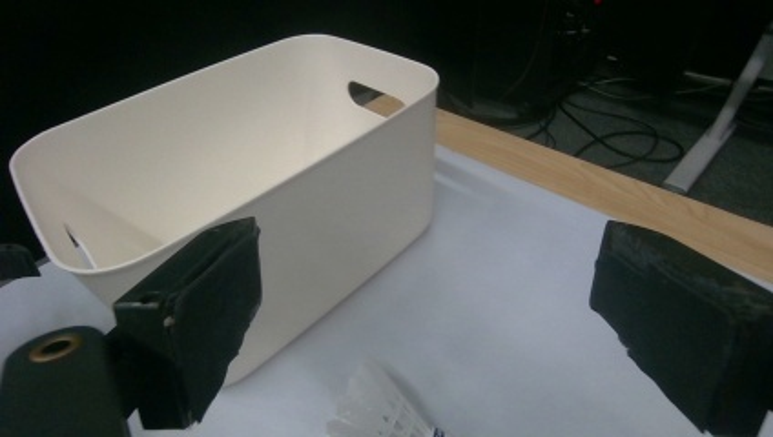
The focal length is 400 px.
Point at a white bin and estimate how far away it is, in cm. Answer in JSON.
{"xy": [245, 141], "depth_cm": 38.4}
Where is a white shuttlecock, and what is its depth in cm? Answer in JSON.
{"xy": [376, 414], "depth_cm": 21.8}
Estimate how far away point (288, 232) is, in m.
0.23
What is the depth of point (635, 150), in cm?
144.4
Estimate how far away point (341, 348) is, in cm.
29.7
